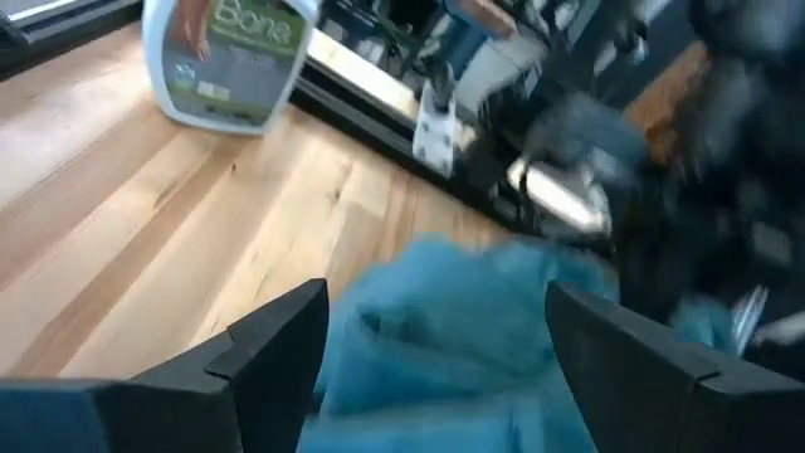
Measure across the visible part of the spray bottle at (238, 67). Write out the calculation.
Actual span: about 10.5 cm
Edges: (147, 67), (299, 67)
Span in pixels = 299 - 147 = 152 px
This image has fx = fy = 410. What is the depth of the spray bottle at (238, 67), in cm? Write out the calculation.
Depth = focal length * actual span / span in pixels = 410 * 10.5 / 152 = 28.3 cm
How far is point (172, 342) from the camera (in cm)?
22.6
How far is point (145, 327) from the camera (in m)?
0.224
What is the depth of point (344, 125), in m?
0.433
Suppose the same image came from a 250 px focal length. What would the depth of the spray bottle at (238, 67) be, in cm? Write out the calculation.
Depth = focal length * actual span / span in pixels = 250 * 10.5 / 152 = 17.3 cm
